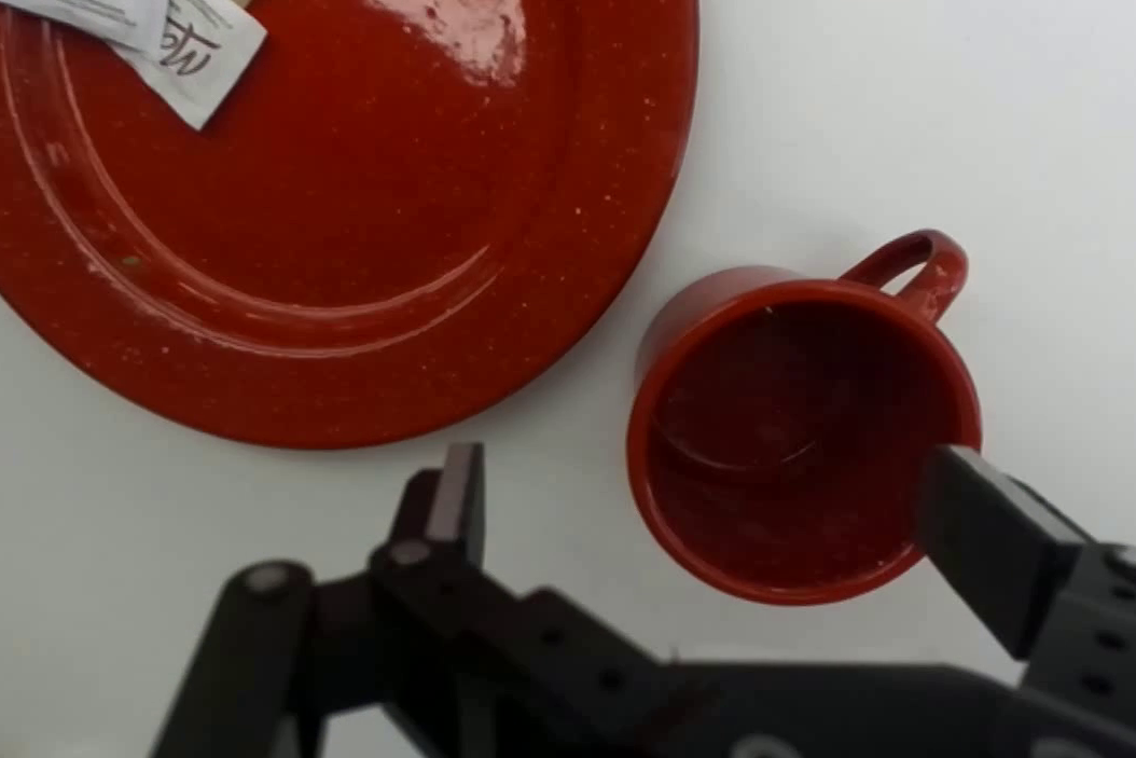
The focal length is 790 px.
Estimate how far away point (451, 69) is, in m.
0.267
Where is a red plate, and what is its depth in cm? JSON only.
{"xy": [319, 267], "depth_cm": 28.9}
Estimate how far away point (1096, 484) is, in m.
0.299
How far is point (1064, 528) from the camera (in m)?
0.125
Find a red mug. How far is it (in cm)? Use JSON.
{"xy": [803, 397], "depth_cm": 29.0}
